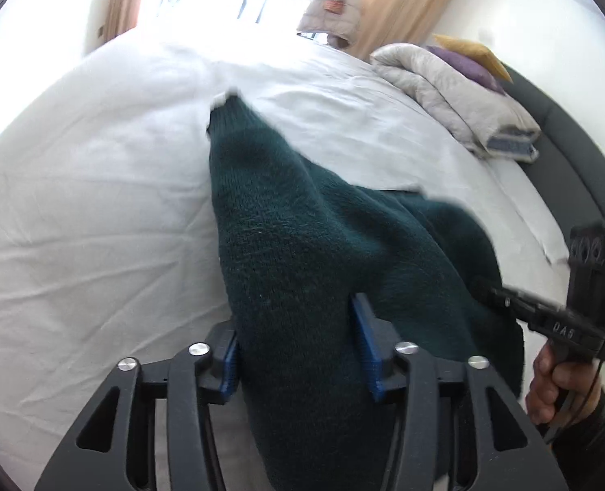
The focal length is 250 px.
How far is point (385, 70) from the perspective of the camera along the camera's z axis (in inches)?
42.54

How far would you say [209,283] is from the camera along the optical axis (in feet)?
0.506

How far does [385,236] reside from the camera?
0.491ft

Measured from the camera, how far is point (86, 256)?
0.391 ft

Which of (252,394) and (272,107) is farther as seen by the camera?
(272,107)

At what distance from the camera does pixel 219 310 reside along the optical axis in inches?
5.87

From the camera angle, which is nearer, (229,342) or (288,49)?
(229,342)

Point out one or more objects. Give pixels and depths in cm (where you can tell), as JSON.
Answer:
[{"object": "folded grey duvet", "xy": [451, 92], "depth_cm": 81.6}, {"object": "white bed", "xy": [85, 202]}, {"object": "dark headboard", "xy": [573, 157]}, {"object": "dark green sweater", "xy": [292, 251], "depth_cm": 11.2}]

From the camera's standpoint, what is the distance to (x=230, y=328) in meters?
0.098

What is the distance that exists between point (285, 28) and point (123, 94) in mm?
2097

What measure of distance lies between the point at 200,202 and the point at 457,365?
19.0 cm

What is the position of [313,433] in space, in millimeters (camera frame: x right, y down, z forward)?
(5, 77, 81)

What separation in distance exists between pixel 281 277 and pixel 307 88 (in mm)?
468

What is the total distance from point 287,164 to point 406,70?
4.435ft

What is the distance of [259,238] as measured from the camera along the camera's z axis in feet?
0.372

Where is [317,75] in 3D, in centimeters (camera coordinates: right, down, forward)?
(4.1, -44.2, 53.8)

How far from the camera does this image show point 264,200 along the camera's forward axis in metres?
0.126
